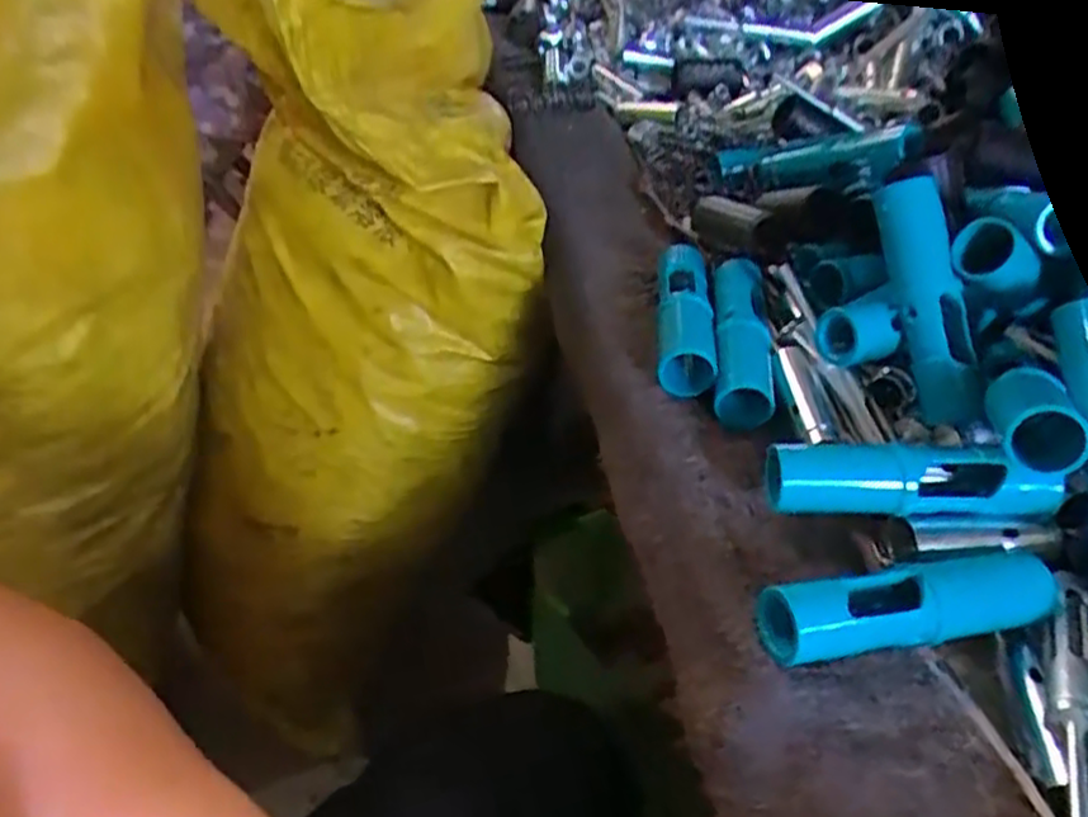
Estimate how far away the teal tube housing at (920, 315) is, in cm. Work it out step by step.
Endpoints: (900, 181), (959, 424)
Real size ≈ 12.1 cm
Size in the image = √((959 - 900)² + (424 - 181)²) = 250 px
Focal length ≈ 820 px
Depth = focal length · real size / size in the image = 820 · 12.1 / 250 = 39.7 cm
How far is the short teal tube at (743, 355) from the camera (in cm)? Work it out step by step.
Endpoints: (743, 258), (743, 430)
Real size ≈ 9.3 cm
Size in the image = 430 - 258 = 172 px
Depth = focal length · real size / size in the image = 820 · 9.3 / 172 = 44.3 cm
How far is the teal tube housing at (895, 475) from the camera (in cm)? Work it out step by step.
Endpoints: (764, 479), (1064, 479)
Real size ≈ 13.3 cm
Size in the image = 1064 - 764 = 300 px
Depth = focal length · real size / size in the image = 820 · 13.3 / 300 = 36.4 cm
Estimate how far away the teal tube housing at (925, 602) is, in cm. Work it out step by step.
Endpoints: (756, 629), (1057, 583)
Real size ≈ 12.1 cm
Size in the image = √((1057 - 756)² + (629 - 583)²) = 304 px
Depth = focal length · real size / size in the image = 820 · 12.1 / 304 = 32.6 cm
